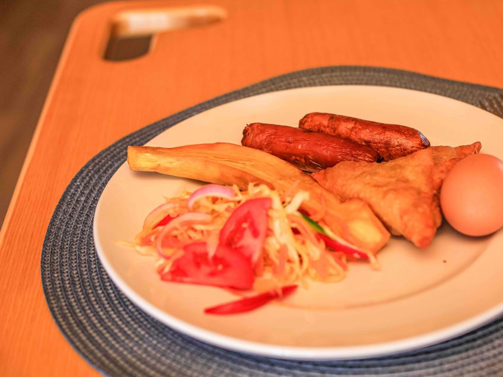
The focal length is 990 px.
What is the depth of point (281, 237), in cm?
54.0
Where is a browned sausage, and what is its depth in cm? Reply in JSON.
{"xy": [305, 146], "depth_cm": 61.3}
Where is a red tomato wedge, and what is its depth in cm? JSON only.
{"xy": [250, 302], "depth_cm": 51.2}
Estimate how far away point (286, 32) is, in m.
0.860
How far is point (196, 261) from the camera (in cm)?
53.4
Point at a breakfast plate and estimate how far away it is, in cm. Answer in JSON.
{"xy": [366, 293], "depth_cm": 52.3}
